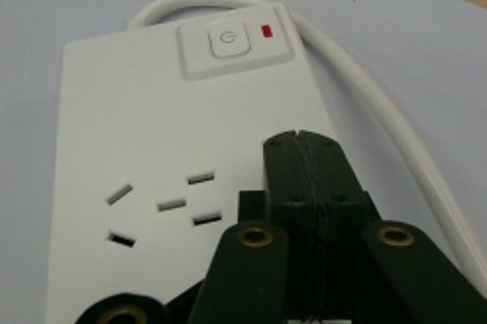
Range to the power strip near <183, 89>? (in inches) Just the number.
5.6
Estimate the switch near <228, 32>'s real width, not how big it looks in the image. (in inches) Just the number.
0.5
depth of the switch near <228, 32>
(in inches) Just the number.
6.1
